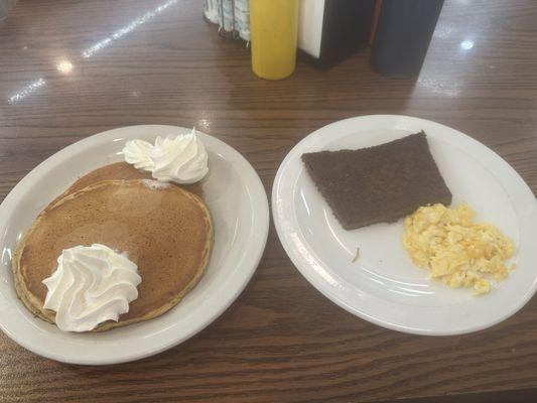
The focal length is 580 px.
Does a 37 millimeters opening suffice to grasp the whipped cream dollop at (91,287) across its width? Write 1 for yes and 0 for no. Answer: 0
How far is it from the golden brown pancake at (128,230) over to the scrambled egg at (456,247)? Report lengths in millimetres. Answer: approximately 274 millimeters
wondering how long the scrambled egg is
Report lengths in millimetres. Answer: approximately 95 millimeters
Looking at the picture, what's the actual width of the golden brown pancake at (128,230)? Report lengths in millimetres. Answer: approximately 164 millimeters
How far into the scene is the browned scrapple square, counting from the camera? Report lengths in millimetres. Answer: approximately 529 millimeters
